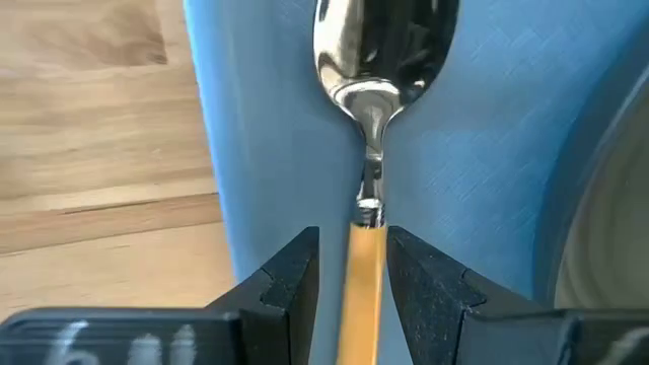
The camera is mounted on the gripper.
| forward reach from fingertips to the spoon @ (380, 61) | 1.0 cm. |
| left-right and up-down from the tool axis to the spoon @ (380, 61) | Right: 0.6 cm / up: 5.7 cm. |
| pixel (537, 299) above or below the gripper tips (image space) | Below. |
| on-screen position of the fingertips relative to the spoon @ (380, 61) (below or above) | Below. |
